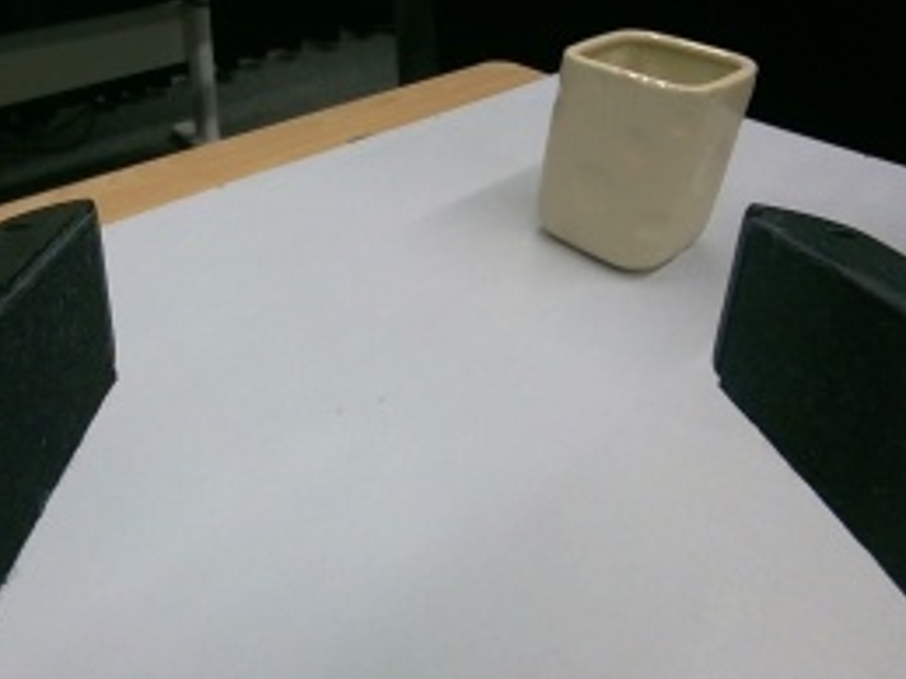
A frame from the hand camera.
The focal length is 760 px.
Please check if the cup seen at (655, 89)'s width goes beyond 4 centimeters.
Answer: yes
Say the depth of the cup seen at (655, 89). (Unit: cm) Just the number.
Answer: 36.0
